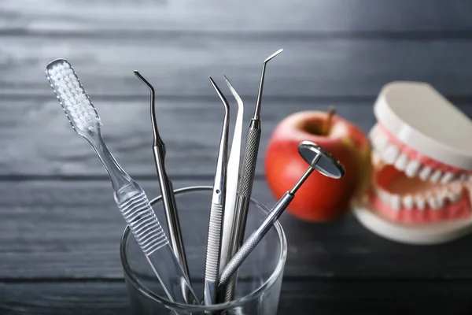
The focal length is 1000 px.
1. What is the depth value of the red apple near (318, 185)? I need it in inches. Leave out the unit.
29
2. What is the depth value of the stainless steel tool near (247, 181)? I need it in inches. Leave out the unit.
21
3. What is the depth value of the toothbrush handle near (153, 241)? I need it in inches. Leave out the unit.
21
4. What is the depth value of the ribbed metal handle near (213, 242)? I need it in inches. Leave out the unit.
21
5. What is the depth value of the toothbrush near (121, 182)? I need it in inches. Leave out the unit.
21
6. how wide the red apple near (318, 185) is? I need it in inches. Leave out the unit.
3
